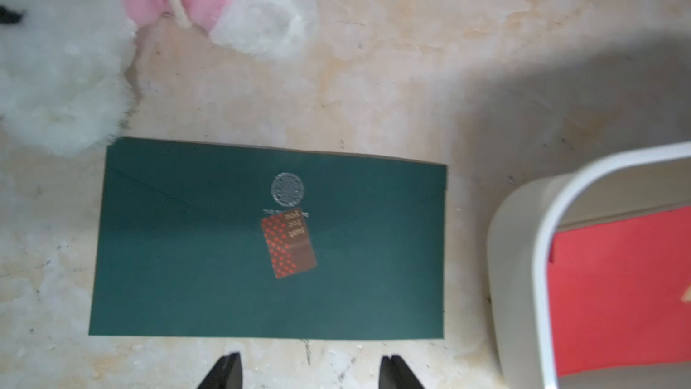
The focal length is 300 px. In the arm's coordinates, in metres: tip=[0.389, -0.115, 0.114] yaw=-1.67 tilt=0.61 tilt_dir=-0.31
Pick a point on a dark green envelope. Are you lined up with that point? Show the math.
Dark green envelope: pixel (200, 264)
Going straight down, the gripper lands at: (294, 303)
Gap right in the image ≈ -0.059 m
Gap up in the image ≈ 0.024 m
Image right, in the arm's axes = (cos(yaw), sin(yaw)) = (cos(-1.67), sin(-1.67)) = (-0.099, -0.995)
Image up, in the arm's axes = (-sin(yaw), cos(yaw)) = (0.995, -0.099)
Move = gap right × image right + gap up × image up = -0.059 × (-0.099, -0.995) + 0.024 × (0.995, -0.099) = (0.030, 0.056) m
Target = tip + move = (0.389, -0.115) + (0.030, 0.056) = (0.419, -0.059) m
Distance to move = √(0.030² + 0.056²) = 0.064 m
Lined up (within 0.02 m)? 0.064 ≥ 0.02, so no
